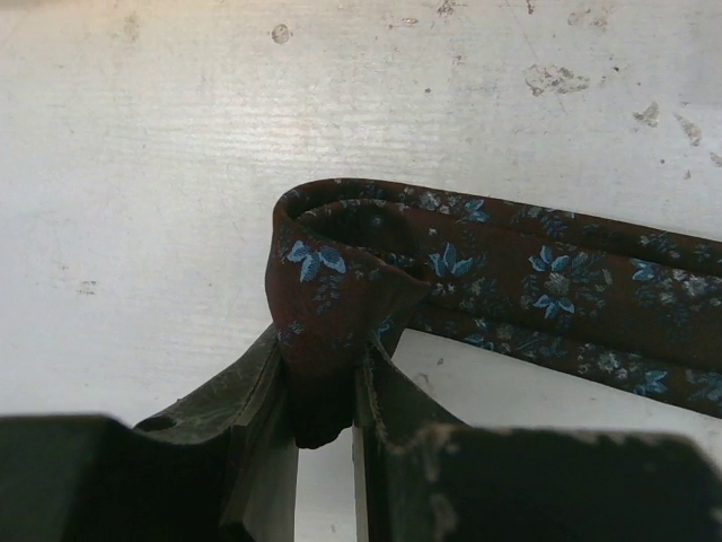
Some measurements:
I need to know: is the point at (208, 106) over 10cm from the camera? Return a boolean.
True
